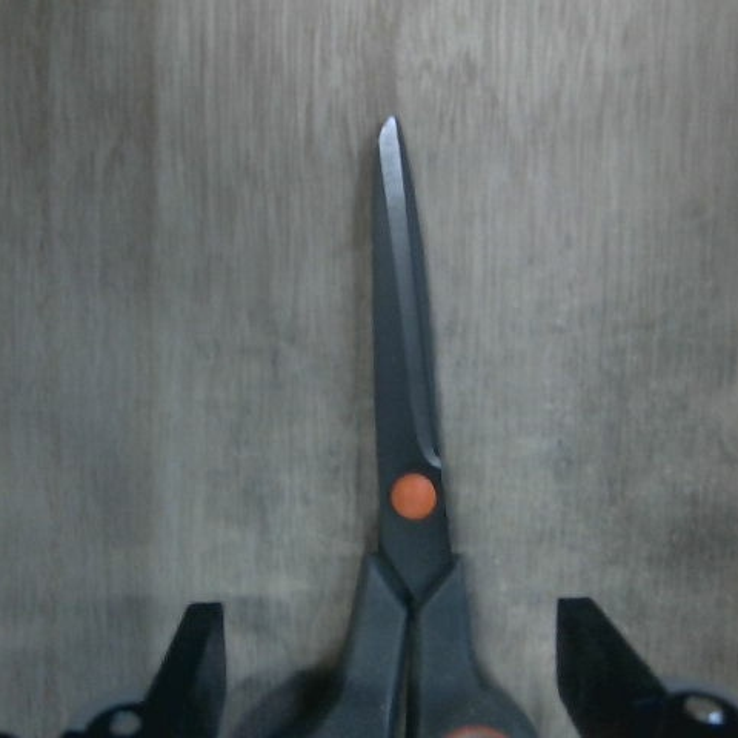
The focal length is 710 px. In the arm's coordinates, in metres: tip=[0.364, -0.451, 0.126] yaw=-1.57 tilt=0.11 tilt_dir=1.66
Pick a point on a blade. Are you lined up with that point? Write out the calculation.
Blade: pixel (414, 541)
Spot straight below the gripper: (387, 624)
Error right in the picture ≈ 0.007 m
Error up in the picture ≈ 0.019 m
Picture right, in the arm's axes = (cos(yaw), sin(yaw)) = (cos(-1.57), sin(-1.57)) = (0.001, -1.000)
Picture up, in the arm's axes = (-sin(yaw), cos(yaw)) = (1.000, 0.001)
Move = error right * picture right + error up * picture up = 0.007 * (0.001, -1.000) + 0.019 * (1.000, 0.001) = (0.019, -0.007) m
New position = tip + move = (0.364, -0.451) + (0.019, -0.007) = (0.383, -0.458) m
Distance to move = sqrt(0.019^2 + (-0.007)^2) = 0.02025 m
Lined up (within 0.02 m)? 0.02025 >= 0.02, so no
